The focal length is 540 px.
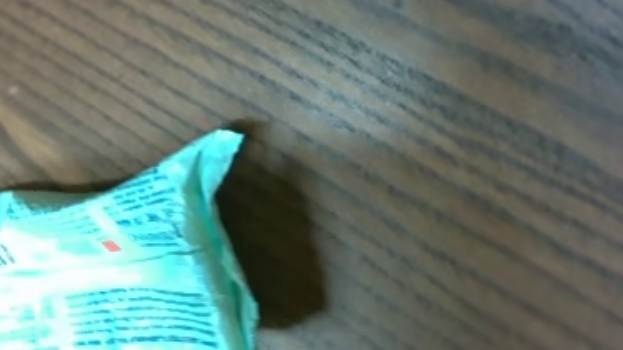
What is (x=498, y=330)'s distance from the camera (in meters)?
0.163

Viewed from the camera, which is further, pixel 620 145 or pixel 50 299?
pixel 50 299

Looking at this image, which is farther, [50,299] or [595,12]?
[50,299]

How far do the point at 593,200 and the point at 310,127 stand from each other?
7.7 cm

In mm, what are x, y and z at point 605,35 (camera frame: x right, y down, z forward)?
(71, -34, 141)

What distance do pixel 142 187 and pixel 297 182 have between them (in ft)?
0.152

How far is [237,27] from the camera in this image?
0.159 meters

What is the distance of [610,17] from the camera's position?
0.140 m

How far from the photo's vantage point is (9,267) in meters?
0.172

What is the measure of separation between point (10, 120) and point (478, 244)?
162 mm

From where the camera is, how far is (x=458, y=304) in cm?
16.4

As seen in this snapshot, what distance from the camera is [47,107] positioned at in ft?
0.587

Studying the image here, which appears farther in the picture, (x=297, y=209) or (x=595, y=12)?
(x=297, y=209)

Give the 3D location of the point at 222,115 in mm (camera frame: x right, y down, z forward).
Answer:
(-28, -18, 166)

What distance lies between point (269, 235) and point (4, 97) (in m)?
0.108

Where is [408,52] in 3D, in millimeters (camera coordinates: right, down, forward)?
(26, -33, 151)

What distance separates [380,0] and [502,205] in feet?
0.213

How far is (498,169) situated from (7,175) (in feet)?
0.548

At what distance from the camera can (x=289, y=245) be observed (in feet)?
0.561

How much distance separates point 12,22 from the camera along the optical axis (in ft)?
0.573

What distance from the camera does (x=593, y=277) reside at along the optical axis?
154 millimetres
